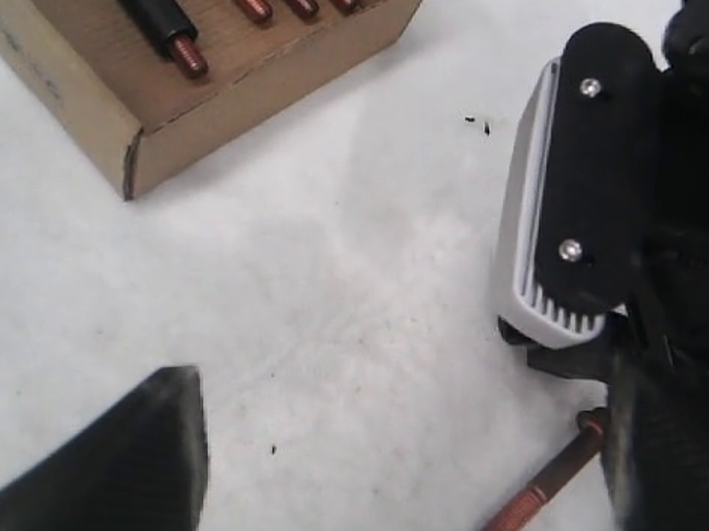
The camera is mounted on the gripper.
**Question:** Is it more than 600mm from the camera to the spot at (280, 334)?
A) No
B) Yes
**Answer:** A)

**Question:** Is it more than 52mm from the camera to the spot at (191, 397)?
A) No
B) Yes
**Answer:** B)

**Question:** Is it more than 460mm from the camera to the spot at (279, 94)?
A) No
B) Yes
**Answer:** A)

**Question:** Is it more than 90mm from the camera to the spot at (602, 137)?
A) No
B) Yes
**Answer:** B)

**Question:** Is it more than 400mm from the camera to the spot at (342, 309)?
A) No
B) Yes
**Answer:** A)

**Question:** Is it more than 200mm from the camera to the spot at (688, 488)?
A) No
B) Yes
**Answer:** A)

